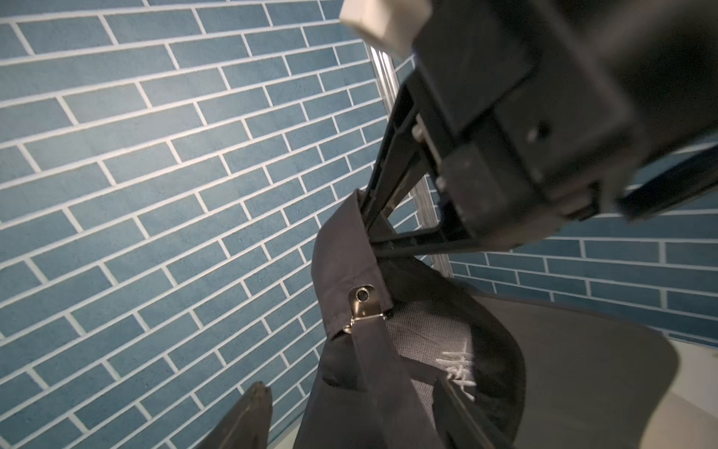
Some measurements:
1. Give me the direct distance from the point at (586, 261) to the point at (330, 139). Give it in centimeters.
It's about 54.7 centimeters.
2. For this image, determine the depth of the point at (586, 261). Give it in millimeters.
457 millimeters or so.
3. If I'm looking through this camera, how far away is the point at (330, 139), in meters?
Its depth is about 0.565 meters.
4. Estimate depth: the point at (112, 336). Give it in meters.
The depth is 0.374 meters.
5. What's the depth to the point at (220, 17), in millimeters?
Roughly 437 millimeters from the viewpoint.
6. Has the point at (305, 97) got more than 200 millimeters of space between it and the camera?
Yes
